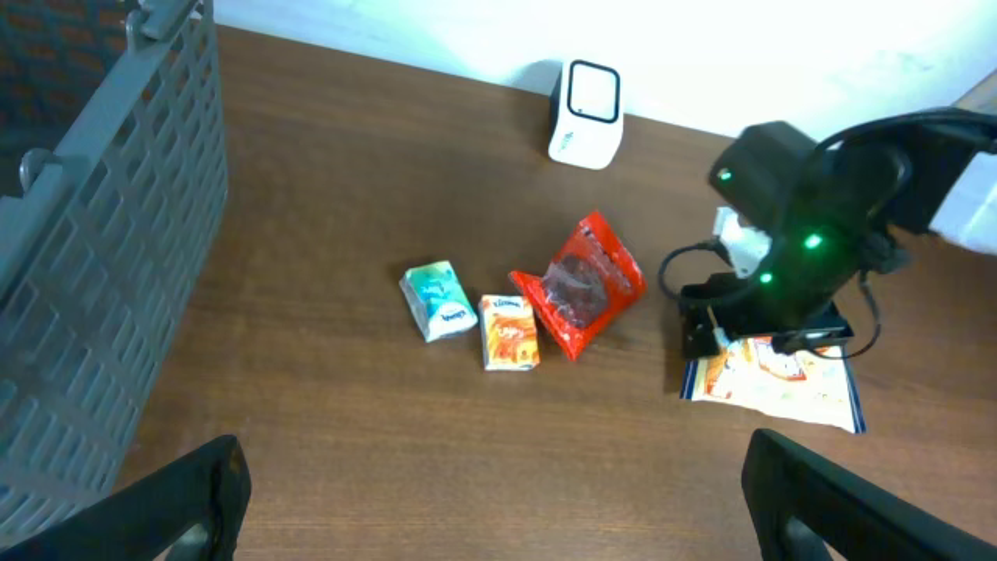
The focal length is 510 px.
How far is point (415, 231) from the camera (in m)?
0.567
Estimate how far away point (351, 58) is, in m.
0.684
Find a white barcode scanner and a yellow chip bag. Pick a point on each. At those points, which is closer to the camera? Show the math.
White barcode scanner: pixel (586, 95), depth: about 65.7 cm
Yellow chip bag: pixel (507, 310), depth: about 51.1 cm
Compare the depths: 51.1 < 65.7
Closer to the camera: yellow chip bag
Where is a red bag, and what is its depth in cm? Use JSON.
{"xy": [589, 287], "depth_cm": 55.4}
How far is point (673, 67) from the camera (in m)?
0.722
